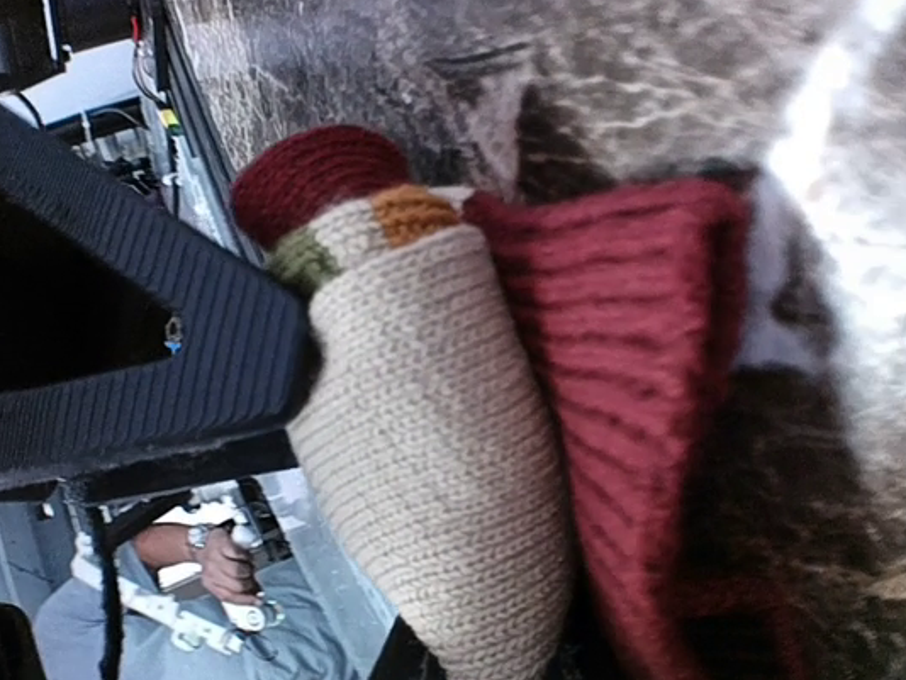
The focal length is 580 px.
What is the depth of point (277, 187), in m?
0.067
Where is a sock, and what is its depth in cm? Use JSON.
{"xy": [423, 434], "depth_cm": 6.2}
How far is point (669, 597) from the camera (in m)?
0.058
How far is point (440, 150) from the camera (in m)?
0.082
